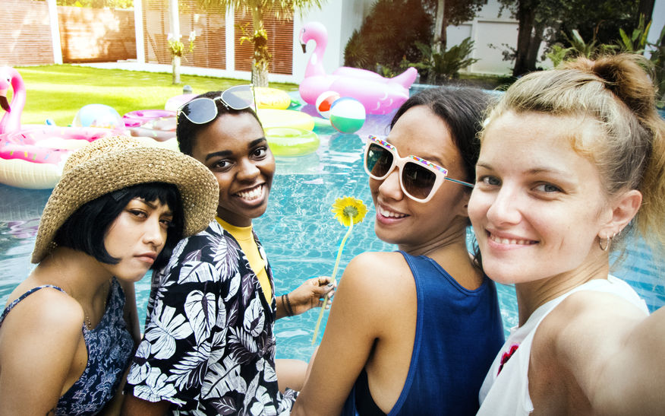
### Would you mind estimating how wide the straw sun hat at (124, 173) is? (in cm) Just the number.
33.3

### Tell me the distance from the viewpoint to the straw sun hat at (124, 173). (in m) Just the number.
1.239

